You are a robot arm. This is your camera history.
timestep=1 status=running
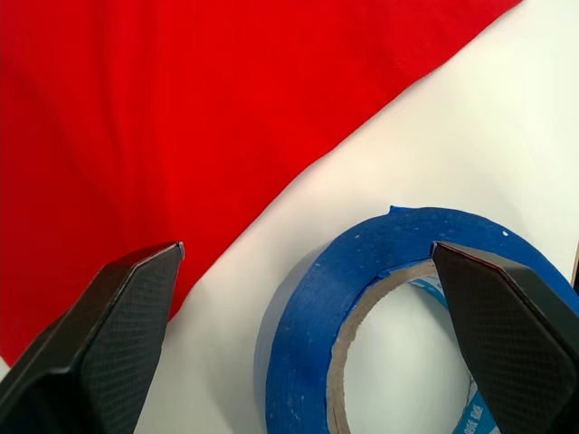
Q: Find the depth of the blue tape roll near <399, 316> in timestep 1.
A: The depth is 5.3 inches.
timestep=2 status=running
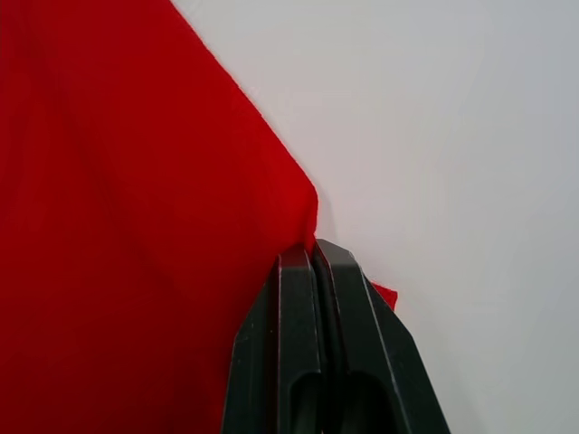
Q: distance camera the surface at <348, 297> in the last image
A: Approximately 2.6 inches.
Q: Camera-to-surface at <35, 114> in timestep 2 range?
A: Roughly 4.4 inches from the viewpoint.
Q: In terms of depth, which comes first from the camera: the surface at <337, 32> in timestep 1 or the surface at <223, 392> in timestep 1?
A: The surface at <223, 392> in timestep 1.
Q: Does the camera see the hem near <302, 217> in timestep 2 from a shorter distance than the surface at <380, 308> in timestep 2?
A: no
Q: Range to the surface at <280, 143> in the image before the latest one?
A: It's about 5.9 inches away.
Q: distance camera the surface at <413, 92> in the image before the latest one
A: Roughly 6.7 inches.
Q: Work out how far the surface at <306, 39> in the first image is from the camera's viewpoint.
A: Its depth is about 6.6 inches.
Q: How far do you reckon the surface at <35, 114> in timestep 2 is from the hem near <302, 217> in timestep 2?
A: My estimate is 3.6 inches.
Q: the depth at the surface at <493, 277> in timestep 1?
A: Approximately 2.8 inches.
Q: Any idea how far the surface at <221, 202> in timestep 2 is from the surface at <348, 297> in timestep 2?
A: Just about 1.9 inches.
